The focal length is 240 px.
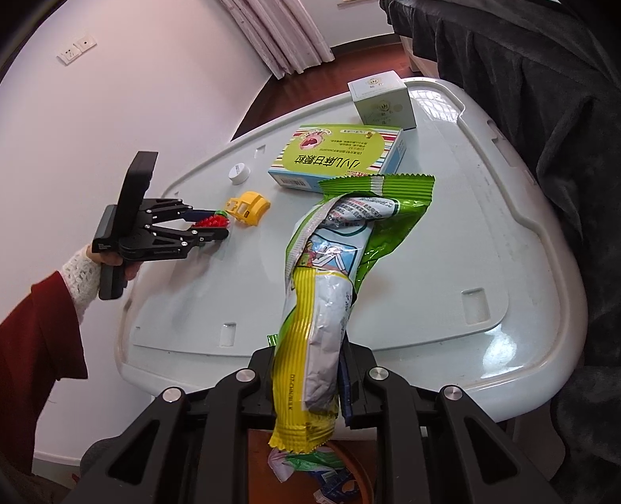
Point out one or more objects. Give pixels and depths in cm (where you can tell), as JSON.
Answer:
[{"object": "dark blanket", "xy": [549, 114]}, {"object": "red car", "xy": [211, 222], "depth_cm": 31.1}]

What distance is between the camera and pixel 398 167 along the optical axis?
235 millimetres

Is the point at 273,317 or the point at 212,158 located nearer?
the point at 273,317

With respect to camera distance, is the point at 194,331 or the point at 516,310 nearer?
the point at 516,310

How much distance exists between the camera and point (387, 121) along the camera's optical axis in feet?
0.807

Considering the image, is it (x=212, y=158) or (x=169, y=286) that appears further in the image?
(x=212, y=158)

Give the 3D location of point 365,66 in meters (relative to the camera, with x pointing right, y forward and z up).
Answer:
(0.328, 1.164, 1.162)

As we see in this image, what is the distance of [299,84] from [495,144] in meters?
1.588

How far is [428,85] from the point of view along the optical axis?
0.922ft

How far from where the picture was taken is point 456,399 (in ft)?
0.185

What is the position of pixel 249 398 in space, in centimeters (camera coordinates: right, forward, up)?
(-2.0, 6.7, -4.7)

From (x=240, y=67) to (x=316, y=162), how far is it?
1.504 m

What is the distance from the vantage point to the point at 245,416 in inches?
2.38

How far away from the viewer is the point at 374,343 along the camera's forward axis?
167 mm

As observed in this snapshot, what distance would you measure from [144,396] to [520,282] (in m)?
0.944

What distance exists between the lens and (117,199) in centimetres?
58.7

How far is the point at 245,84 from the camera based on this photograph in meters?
1.229

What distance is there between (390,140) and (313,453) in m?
0.488
